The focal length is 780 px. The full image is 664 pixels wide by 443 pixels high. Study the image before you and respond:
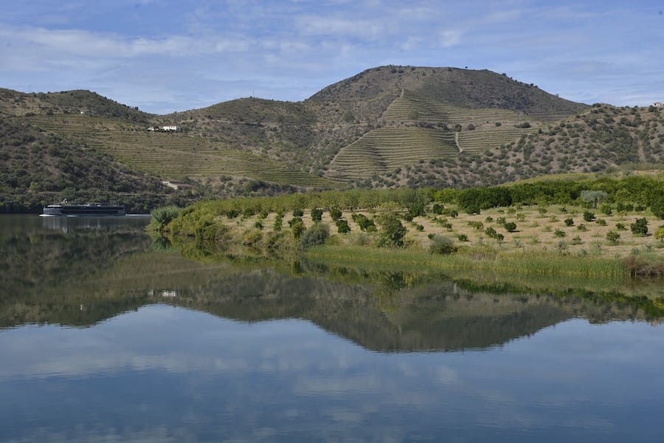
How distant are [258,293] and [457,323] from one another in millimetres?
10990

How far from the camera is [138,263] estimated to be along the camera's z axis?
46.8m

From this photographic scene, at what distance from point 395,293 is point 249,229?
31550mm

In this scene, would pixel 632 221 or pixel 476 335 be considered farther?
pixel 632 221

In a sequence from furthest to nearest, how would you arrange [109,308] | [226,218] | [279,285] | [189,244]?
[226,218], [189,244], [279,285], [109,308]

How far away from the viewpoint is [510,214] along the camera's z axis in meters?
57.8

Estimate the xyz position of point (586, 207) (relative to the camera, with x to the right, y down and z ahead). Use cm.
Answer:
(1897, -107, 5831)

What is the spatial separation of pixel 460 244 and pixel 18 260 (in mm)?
26921

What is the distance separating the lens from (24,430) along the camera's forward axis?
593 inches

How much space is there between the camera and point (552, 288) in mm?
33938

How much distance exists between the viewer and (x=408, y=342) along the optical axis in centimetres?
2370

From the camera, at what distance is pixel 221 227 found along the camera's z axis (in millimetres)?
67062

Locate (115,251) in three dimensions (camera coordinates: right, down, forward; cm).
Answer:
(-1559, 215, 5628)

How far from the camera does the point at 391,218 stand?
47.9m

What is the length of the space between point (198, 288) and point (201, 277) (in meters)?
3.95

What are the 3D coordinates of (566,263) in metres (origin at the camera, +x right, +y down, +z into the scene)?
(10.97, 1.95, 36.59)

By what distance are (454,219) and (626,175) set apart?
2942 cm

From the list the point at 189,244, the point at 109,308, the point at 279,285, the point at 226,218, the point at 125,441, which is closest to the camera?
the point at 125,441

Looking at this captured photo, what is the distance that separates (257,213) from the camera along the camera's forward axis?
77188 mm

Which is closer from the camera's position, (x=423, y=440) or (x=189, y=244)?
(x=423, y=440)

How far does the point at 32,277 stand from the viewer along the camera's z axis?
131 ft

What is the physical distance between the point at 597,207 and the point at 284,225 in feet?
80.9

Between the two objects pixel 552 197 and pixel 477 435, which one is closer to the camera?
pixel 477 435
